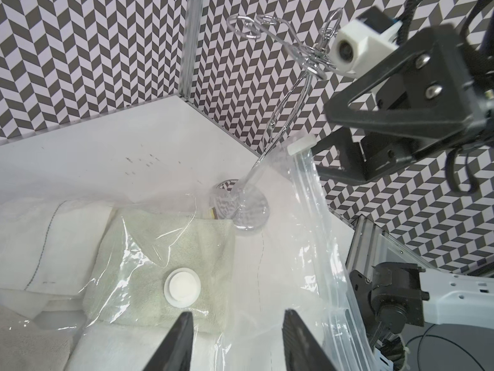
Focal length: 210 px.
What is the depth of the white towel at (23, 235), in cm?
30.1
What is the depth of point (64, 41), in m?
0.429
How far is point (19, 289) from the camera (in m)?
0.289
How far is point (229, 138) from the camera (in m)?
0.691
